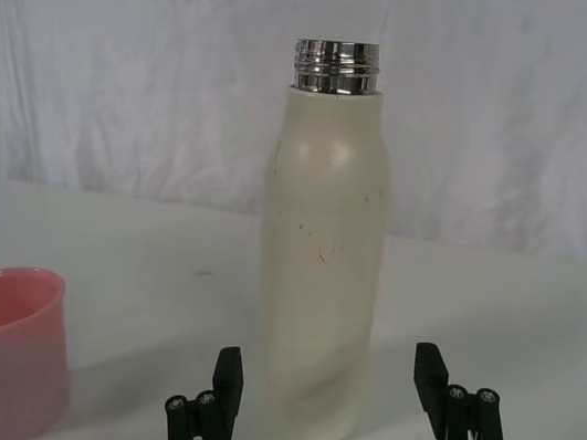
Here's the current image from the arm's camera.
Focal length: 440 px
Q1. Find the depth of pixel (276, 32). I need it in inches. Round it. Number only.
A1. 22

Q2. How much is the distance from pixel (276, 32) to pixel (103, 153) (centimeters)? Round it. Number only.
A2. 33

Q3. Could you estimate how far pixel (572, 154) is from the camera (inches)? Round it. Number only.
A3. 21

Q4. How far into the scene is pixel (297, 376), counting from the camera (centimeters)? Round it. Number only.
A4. 24

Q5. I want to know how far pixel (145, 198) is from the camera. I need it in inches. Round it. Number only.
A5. 28

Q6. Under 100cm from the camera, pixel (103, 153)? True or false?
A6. true

